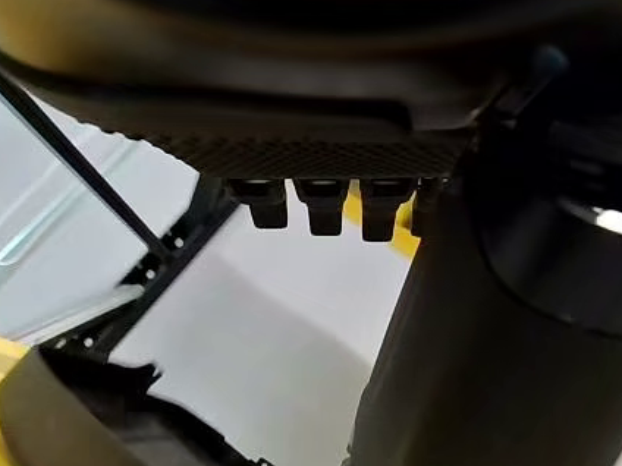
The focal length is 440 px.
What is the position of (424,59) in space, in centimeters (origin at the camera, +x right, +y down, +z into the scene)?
(1.2, -1.8, 4.8)

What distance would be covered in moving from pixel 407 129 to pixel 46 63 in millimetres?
45

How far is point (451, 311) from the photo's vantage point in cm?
5.7

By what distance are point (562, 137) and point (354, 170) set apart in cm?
4.1

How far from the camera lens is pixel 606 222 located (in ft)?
0.155

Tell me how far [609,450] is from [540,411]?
14 millimetres

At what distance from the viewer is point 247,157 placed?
0.277 ft

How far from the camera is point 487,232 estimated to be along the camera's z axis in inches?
2.09

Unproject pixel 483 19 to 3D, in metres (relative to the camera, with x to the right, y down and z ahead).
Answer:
(0.017, -0.021, 0.044)

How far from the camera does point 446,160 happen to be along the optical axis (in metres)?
0.069

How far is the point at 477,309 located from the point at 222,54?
0.043m

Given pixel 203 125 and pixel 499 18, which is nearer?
pixel 499 18

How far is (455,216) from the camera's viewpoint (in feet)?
0.187

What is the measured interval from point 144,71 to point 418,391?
0.183 ft

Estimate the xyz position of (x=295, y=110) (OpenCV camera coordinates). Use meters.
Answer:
(-0.002, -0.016, 0.060)

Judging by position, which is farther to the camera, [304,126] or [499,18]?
[304,126]

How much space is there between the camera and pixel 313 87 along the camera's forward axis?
55mm

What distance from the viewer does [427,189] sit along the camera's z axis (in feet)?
0.359

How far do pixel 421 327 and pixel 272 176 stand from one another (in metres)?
0.053

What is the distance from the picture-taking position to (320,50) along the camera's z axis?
0.050 m
